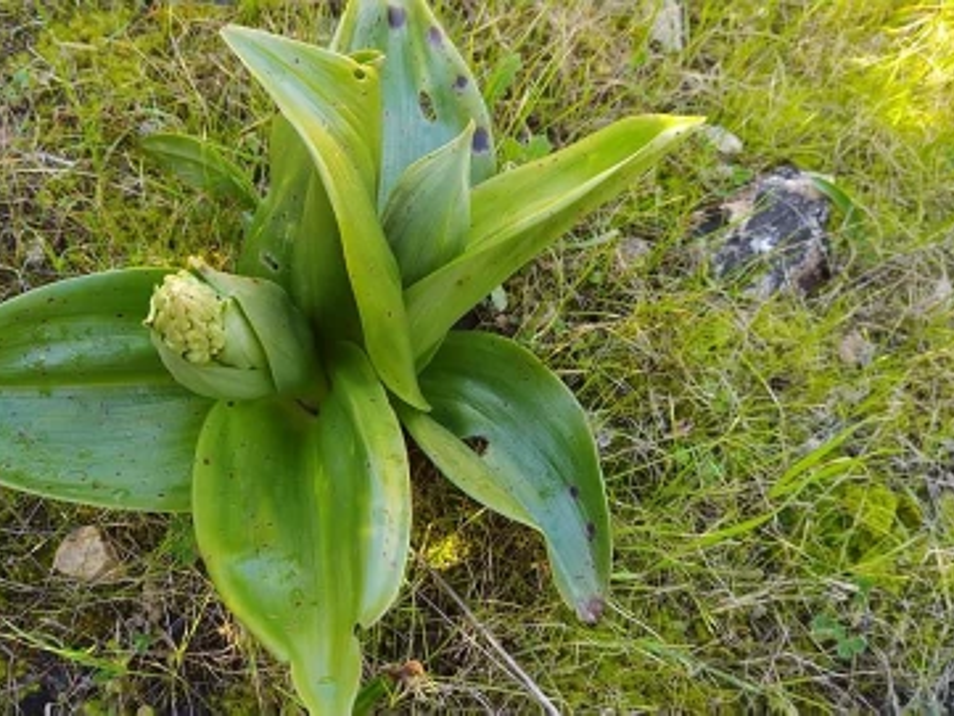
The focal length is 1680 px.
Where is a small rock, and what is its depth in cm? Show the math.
Position in the image: (775, 233)
Endpoints: (733, 276), (817, 188)
Apparent size = sqrt((817 - 733)^2 + (276 - 188)^2) = 122 px
True size: about 5.3 cm
Distance = focal length * true size / apparent size = 1680 * 5.3 / 122 = 73.0 cm
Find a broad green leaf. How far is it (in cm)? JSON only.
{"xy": [48, 397], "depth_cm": 57.3}
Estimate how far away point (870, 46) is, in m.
0.799
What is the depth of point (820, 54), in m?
0.784
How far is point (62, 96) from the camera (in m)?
0.709
